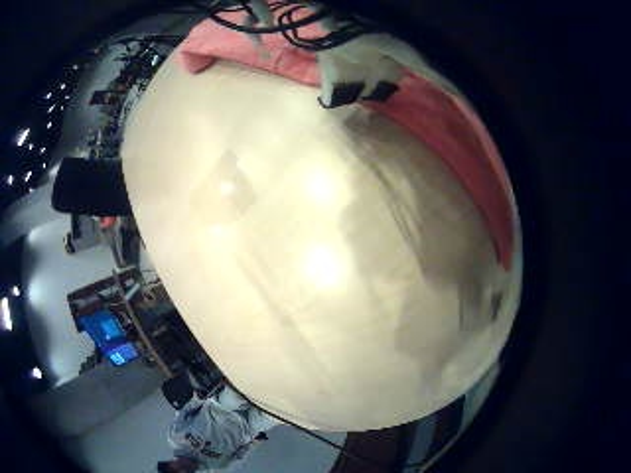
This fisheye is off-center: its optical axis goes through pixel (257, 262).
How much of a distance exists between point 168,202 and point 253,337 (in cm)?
18.1

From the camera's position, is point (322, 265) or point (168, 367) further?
point (168, 367)

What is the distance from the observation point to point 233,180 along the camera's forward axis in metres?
0.095

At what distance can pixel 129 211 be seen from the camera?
55.5 cm

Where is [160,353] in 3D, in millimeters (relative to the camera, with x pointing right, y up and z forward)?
(-556, -525, 658)

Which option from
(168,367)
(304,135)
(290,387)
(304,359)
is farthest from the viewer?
(168,367)

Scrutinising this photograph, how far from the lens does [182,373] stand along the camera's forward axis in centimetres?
114.4

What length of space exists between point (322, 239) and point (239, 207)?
0.060 metres

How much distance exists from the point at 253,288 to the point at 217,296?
51mm

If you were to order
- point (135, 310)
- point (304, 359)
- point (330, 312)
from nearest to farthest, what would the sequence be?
point (330, 312)
point (304, 359)
point (135, 310)

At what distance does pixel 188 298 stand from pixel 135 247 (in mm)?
3742

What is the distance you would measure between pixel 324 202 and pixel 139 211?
0.316m

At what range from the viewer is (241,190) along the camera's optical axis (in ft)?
0.310

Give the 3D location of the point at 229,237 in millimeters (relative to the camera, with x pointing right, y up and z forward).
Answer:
(-22, 19, 113)

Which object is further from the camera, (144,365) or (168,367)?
(144,365)

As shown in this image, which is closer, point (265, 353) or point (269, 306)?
point (269, 306)

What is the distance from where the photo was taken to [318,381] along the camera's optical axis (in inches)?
4.27

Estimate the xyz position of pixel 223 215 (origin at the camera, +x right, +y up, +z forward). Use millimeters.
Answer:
(-27, 36, 110)

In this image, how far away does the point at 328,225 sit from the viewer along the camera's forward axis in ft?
0.238

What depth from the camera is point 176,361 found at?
48.56 inches

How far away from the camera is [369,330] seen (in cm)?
7.3

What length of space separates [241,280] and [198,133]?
0.139 metres

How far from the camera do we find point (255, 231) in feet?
0.324
